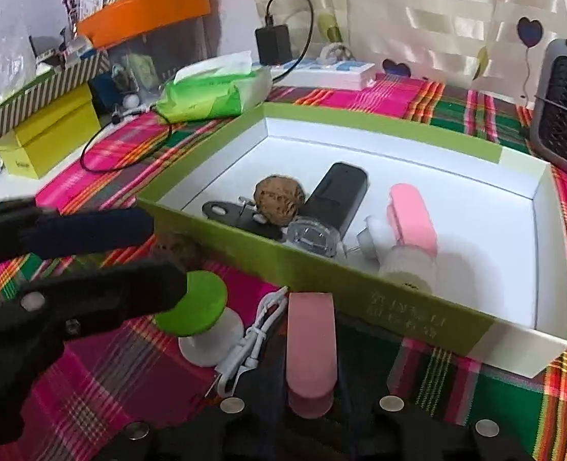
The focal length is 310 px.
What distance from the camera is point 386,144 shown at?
0.230 m

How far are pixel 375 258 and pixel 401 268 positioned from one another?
29 mm

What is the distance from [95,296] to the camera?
0.078 meters

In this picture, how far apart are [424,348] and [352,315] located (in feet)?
0.123

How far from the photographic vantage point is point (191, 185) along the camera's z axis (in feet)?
0.740

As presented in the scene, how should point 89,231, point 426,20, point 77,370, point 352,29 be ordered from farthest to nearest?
1. point 352,29
2. point 426,20
3. point 77,370
4. point 89,231

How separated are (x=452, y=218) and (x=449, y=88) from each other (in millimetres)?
327

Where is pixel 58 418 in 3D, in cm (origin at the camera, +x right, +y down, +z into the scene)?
(-12.6, 9.5, 11.4)

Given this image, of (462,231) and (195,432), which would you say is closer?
(195,432)

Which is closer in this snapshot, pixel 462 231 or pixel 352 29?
pixel 462 231

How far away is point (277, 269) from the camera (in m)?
0.147

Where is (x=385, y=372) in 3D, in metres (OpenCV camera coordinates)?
(0.043, 0.060, 0.118)

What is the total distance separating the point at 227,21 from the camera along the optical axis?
531 mm

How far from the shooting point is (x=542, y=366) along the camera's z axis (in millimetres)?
89

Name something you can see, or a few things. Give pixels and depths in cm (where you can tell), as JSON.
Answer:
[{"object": "box", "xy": [411, 300], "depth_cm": 11.0}, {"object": "knob", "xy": [199, 303], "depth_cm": 12.4}, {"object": "white cable", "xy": [253, 346]}, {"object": "pink oblong clip", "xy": [312, 346], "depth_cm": 10.4}, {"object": "brown walnut", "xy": [179, 249], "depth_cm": 16.4}]

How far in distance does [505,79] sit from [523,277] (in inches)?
14.49

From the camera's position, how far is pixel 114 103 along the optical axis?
54.1 cm

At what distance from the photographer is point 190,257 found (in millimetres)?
165
